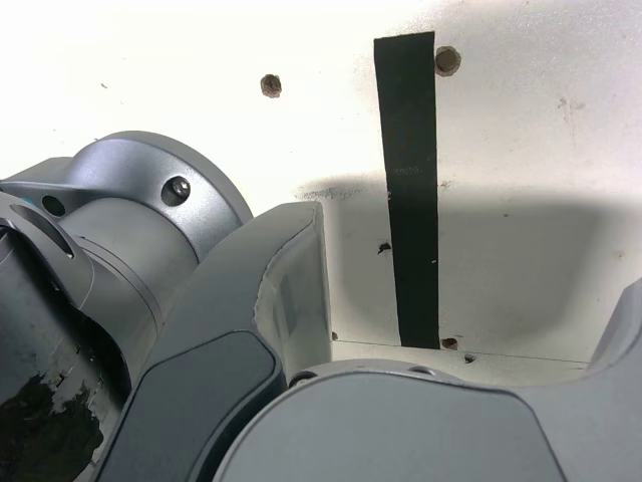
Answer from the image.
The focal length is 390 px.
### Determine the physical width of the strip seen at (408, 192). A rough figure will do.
~2 centimeters

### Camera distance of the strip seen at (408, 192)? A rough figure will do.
~16 centimeters

